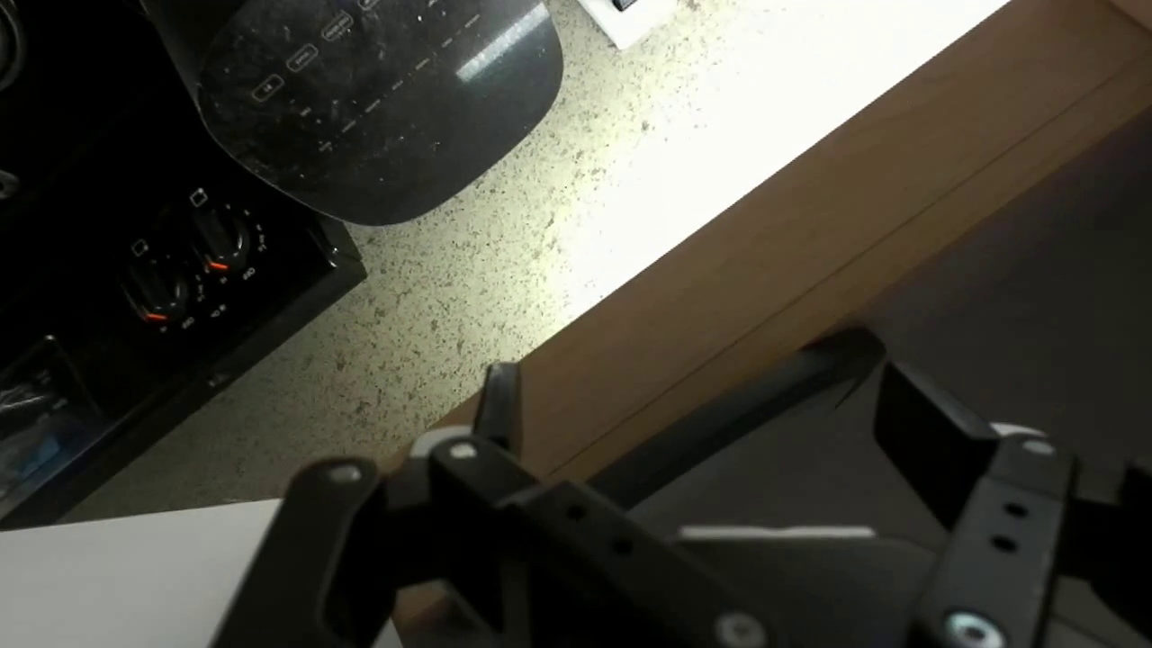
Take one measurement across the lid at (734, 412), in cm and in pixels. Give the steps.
True size ≈ 1.8 cm
Opposite edges: (724, 393), (746, 434)
Size in the image = sqrt((746 - 724)^2 + (434 - 393)^2) = 47 px
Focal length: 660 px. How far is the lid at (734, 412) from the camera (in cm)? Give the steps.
Depth = focal length * true size / size in the image = 660 * 1.8 / 47 = 25.3 cm
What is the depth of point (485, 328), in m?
0.644
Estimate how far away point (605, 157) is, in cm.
64.4
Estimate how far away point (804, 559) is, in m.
0.092
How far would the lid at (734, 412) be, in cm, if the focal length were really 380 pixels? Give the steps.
Depth = focal length * true size / size in the image = 380 * 1.8 / 47 = 14.6 cm
